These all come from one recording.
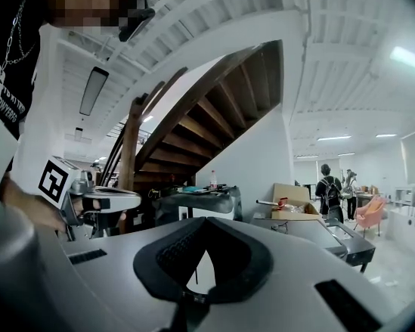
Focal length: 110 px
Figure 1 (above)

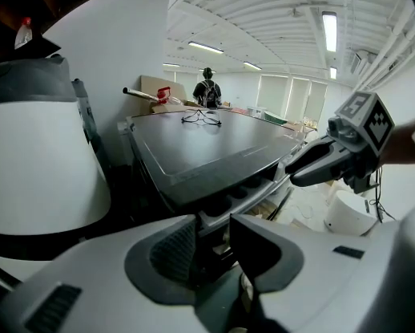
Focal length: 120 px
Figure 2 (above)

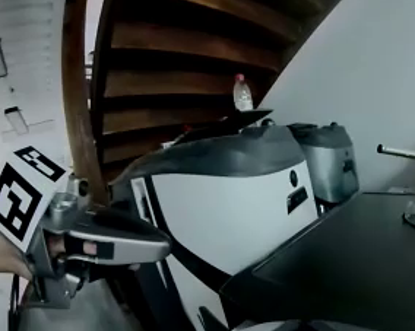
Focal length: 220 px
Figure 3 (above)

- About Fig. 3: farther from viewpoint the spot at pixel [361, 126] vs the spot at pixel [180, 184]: the spot at pixel [361, 126]
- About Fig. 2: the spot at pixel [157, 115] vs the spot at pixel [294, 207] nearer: the spot at pixel [157, 115]
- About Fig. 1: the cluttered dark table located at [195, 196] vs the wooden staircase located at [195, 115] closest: the cluttered dark table
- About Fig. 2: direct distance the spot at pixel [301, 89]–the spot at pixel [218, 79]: 4.4 m
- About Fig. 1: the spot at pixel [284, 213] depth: 1.0 m
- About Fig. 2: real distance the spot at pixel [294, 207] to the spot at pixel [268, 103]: 5.5 m
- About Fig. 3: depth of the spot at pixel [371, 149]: 1.2 m
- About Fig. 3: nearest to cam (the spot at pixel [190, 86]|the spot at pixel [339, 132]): the spot at pixel [339, 132]
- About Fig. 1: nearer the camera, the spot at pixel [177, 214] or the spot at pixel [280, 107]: the spot at pixel [177, 214]
